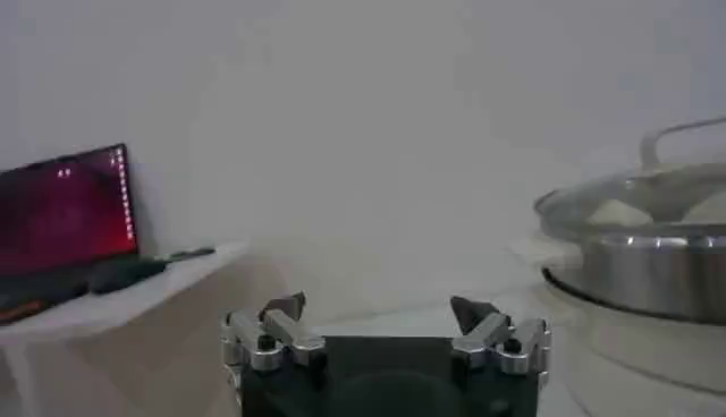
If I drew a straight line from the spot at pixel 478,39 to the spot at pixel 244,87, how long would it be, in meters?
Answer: 0.47 meters
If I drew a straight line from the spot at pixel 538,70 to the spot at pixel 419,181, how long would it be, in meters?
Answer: 0.29 meters
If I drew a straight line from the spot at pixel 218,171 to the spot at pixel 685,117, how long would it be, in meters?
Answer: 0.88 meters
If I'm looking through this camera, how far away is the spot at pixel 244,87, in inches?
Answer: 31 inches
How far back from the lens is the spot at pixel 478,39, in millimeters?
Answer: 680 millimeters
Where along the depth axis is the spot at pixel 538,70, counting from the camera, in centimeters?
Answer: 67 centimeters
